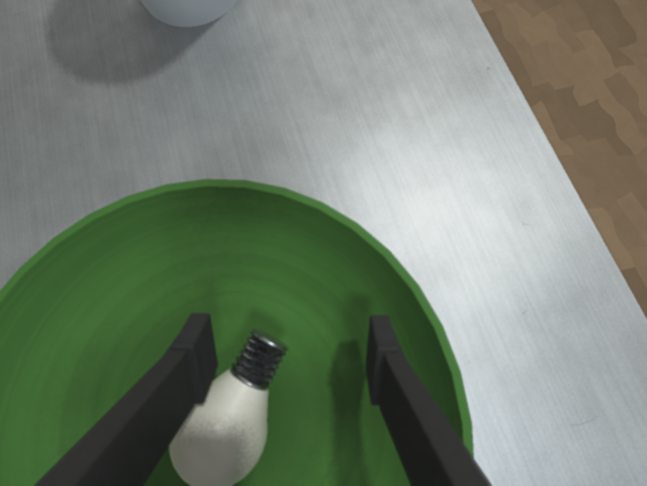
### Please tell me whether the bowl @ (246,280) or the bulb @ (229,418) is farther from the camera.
The bowl.

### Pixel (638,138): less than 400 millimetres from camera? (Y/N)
N.

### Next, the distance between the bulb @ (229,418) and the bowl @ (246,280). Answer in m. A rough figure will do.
~0.06 metres.

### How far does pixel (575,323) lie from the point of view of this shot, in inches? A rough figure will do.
~6 inches.

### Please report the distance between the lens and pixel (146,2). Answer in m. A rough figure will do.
~0.18 metres.

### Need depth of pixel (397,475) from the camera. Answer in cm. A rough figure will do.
~12 centimetres.

